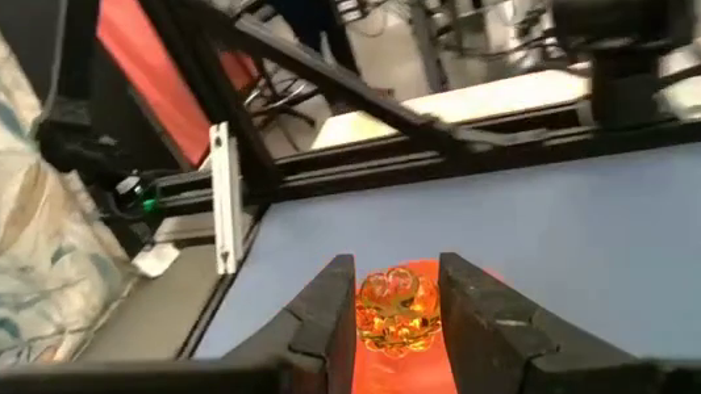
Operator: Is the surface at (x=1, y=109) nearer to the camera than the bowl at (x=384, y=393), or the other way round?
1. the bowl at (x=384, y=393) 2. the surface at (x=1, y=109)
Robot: 1.
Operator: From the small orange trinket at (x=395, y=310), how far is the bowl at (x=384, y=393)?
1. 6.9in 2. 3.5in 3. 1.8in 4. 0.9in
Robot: 1.
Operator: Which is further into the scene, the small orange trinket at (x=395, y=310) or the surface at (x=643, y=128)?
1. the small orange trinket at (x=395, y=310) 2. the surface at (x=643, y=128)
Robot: 2.
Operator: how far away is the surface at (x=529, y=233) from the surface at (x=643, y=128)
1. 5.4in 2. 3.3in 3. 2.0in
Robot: 1.
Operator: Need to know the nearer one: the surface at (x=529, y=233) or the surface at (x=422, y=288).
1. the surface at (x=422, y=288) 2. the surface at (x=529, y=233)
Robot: 1.
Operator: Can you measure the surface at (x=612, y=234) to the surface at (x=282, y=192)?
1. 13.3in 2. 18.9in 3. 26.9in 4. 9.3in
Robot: 1.
